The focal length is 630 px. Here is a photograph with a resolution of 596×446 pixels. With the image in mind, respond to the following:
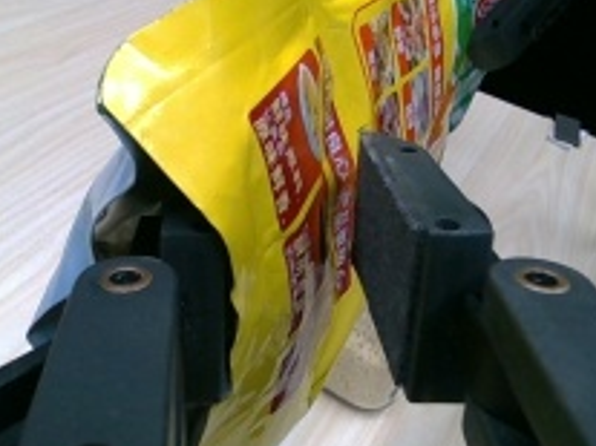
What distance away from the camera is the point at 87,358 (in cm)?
6.2

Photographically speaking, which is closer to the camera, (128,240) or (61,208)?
(128,240)

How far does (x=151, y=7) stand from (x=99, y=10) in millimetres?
50

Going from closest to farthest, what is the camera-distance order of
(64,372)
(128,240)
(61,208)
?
(64,372)
(128,240)
(61,208)

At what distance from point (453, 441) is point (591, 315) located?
238mm

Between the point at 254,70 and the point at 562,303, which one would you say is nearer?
the point at 562,303

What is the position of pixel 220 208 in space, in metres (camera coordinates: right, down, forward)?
(-0.011, -0.002, 0.085)

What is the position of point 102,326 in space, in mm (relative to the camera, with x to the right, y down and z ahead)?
(-21, 11, 66)

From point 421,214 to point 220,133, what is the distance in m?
0.030

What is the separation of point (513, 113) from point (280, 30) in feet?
1.616

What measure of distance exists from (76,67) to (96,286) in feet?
1.439

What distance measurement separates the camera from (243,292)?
9.2 cm

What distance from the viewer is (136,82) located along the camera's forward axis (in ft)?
0.257

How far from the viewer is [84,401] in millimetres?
56

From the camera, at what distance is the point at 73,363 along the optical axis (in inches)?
2.39

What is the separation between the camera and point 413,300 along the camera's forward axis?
0.084m

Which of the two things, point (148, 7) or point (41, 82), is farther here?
point (148, 7)

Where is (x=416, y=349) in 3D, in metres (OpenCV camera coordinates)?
(0.016, 0.017, 0.086)

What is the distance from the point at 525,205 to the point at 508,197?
0.013 meters

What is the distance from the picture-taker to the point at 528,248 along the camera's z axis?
1.332ft

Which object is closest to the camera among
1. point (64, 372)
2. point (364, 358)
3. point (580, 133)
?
point (64, 372)

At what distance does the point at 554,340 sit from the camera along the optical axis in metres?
0.066

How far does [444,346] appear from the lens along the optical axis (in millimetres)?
86
